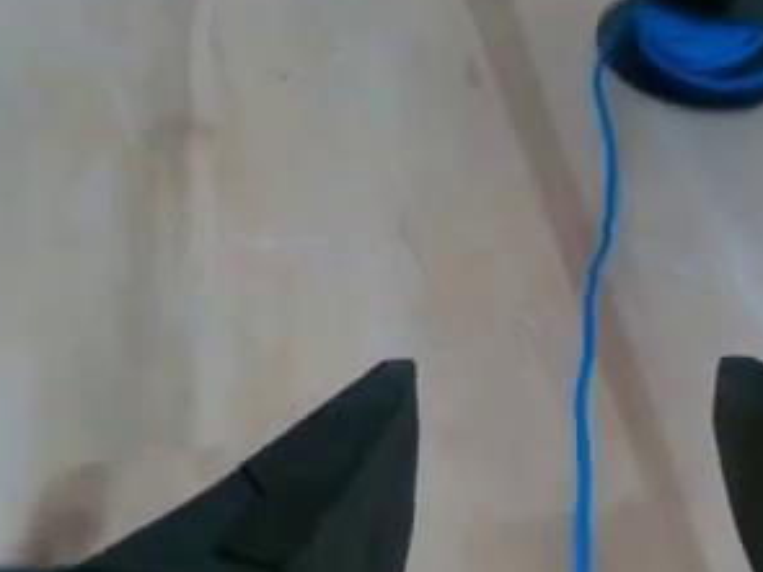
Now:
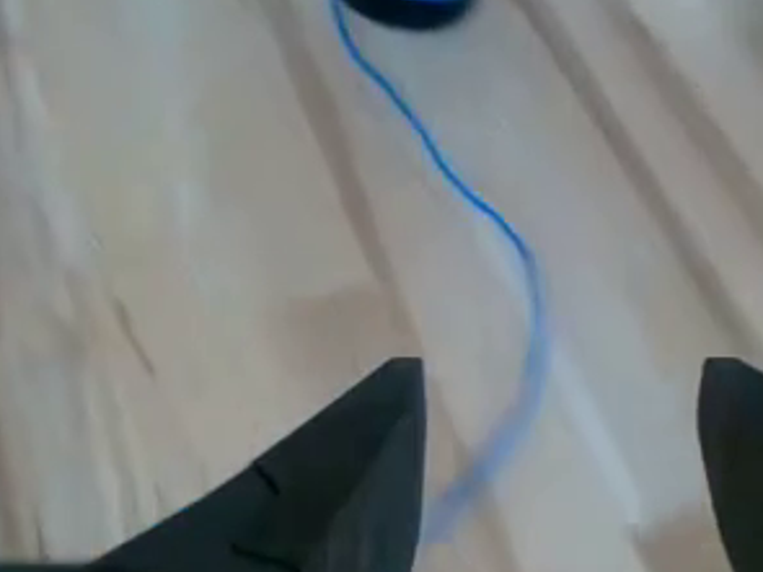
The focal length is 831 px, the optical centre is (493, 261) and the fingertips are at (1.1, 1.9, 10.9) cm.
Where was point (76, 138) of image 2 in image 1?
[248, 257]
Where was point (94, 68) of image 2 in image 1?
[285, 164]
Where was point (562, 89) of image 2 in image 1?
out of view
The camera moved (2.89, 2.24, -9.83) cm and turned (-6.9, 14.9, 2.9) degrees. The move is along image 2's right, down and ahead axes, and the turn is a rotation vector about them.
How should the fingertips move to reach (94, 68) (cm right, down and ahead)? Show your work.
Match in image 1: (285, 164)
Lens distortion: small
Without the rotation = (285, 164) rotated by (6.9, -14.9, -2.9) degrees = (17, 61)
Shift in x = 17 - 94 = -77 px
Pixels from centre = 17 - 493 = -476 px
Depth = (focal length * move right - pixels from centre * move ahead) / shift = (831 * 2.89 - (-476) * (-9.83)) / (-77) = (2401.59 - 4679.08) / (-77) = -2277.49 / (-77) = 29.6 cm
Right of the camera = (x - centre x) * depth / focal length = (94 - 493) * 29.6 / 831 = -14.2 cm
Down from the camera = (y - centre y) * depth / focal length = (68 - 261) * 29.6 / 831 = -6.9 cm
Offset = (right, down, depth) - fingertips = (-14.2, -6.9, 29.6) - (1.1, 1.9, 10.9) = (-15.3, -8.8, 18.7) cm
Between the fingers? no
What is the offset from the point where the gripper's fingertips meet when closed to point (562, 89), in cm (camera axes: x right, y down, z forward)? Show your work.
Match in image 1: out of view, so can't triangulate
Depth: about 35.8 cm
Right of the camera = (x - centre x) * depth / focal length = (562 - 493) * 35.8 / 831 = 3.0 cm
Down from the camera = (y - centre y) * depth / focal length = (89 - 261) * 35.8 / 831 = -7.4 cm
Offset = (right, down, depth) - fingertips = (3.0, -7.4, 35.8) - (1.1, 1.9, 10.9) = (1.9, -9.3, 24.9) cm
Between the fingers? no
